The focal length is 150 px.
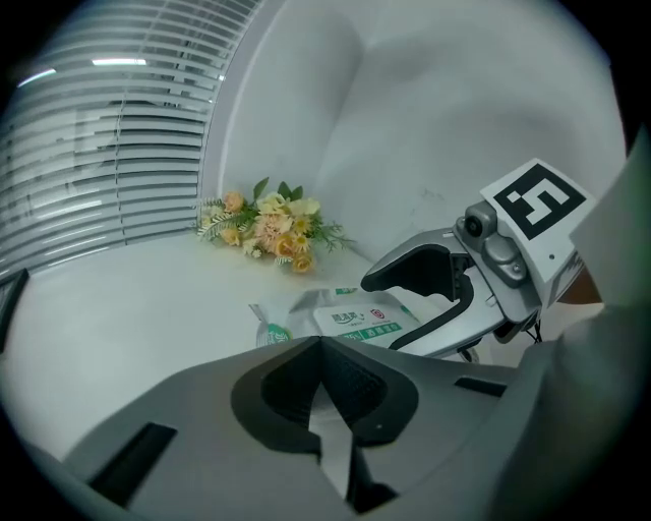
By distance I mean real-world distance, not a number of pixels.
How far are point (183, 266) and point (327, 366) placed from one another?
0.798 feet

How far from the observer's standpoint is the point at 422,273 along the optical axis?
157 mm

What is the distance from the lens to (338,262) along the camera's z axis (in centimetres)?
33.9

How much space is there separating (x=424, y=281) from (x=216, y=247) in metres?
0.33

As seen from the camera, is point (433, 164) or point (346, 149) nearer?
point (433, 164)

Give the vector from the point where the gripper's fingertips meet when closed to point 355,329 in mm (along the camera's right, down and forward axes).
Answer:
(20, 11, 26)

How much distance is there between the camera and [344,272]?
310 millimetres

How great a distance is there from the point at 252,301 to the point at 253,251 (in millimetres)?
91

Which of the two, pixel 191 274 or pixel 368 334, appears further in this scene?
pixel 191 274

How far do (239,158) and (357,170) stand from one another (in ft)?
0.94

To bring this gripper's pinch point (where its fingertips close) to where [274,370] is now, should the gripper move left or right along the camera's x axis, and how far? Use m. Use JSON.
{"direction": "left", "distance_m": 0.031}

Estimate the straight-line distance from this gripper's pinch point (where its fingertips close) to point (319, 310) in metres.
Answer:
0.04

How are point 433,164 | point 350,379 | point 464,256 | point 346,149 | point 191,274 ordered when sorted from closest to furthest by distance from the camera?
point 350,379 → point 464,256 → point 191,274 → point 433,164 → point 346,149

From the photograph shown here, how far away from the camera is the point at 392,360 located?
6.5cm

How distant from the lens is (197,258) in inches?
8.15

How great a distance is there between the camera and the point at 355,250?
1.387 ft

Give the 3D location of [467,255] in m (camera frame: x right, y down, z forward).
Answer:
(0.125, -0.004, 0.107)

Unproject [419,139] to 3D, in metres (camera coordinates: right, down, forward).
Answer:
(0.216, -0.277, 0.265)

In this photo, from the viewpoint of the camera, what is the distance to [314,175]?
1.413 feet

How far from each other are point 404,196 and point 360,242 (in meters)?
0.16

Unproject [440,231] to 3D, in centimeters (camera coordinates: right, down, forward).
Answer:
(12.0, -3.0, 13.6)

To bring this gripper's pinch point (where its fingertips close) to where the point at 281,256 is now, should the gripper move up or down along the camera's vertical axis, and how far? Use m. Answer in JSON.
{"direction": "up", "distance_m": 0.059}

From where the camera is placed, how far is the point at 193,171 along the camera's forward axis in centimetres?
21.7

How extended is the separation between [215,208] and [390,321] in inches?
12.31

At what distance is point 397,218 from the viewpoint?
0.34 metres

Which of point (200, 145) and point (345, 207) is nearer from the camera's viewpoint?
point (200, 145)

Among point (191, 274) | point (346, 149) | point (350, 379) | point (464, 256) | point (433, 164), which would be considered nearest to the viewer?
point (350, 379)
